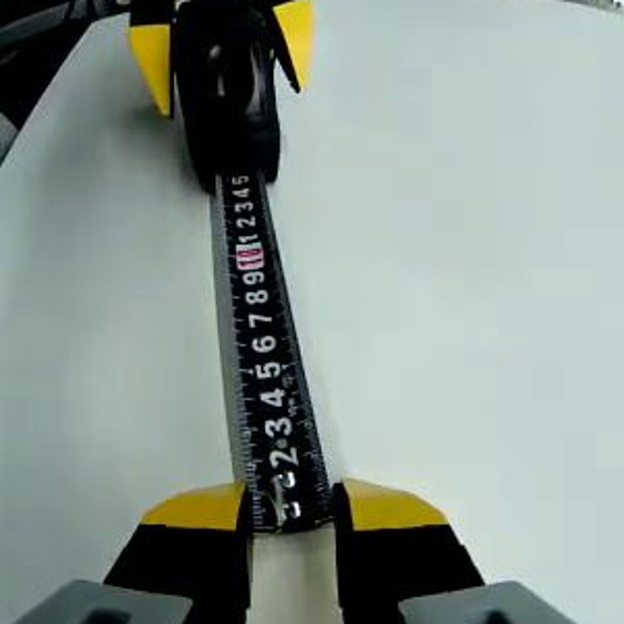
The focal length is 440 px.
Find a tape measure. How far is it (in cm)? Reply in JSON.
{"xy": [272, 417], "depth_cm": 13.1}
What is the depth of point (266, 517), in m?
0.109
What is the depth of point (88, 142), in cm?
26.2
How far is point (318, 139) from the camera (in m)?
0.240
